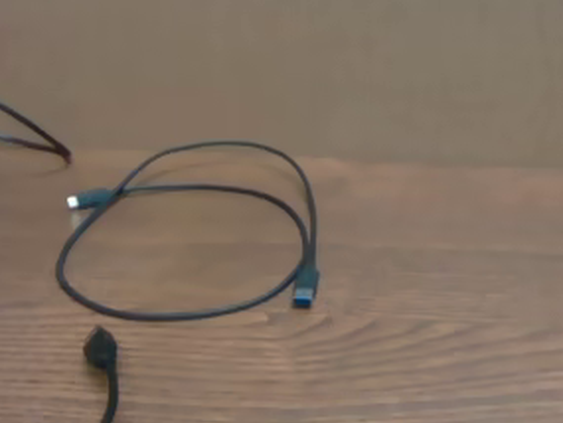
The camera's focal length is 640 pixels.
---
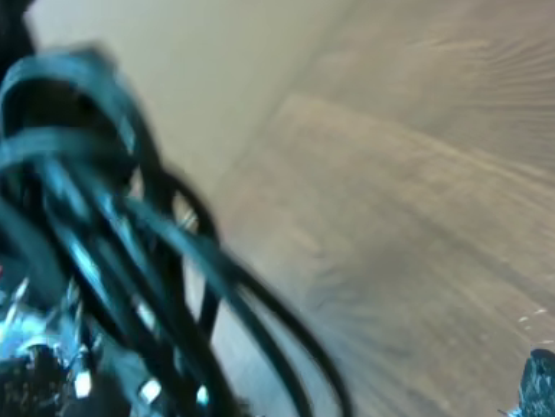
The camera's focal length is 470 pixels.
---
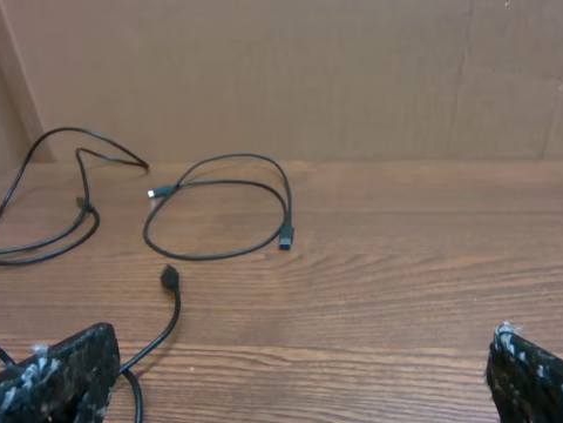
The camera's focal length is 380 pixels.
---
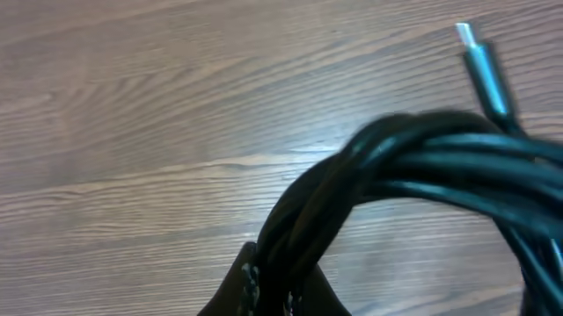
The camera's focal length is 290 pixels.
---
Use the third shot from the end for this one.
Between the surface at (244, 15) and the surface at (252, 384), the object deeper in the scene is the surface at (244, 15).
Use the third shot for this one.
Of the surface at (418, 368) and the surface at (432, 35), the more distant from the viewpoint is the surface at (432, 35).
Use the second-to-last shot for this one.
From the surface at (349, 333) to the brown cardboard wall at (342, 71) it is 39 centimetres.
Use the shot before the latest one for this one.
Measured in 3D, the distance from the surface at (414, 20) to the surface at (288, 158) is 27 centimetres.
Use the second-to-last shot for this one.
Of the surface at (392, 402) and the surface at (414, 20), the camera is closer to the surface at (392, 402).
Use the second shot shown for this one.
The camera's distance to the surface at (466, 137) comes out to 42 centimetres.
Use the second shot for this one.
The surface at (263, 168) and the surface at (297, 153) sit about 10 centimetres from each other.
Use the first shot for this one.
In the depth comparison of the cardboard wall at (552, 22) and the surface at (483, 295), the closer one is the surface at (483, 295).
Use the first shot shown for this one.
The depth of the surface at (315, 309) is 41 centimetres.
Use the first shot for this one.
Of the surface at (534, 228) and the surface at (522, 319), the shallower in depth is the surface at (522, 319).
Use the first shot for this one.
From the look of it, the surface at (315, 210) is 53 centimetres from the camera.
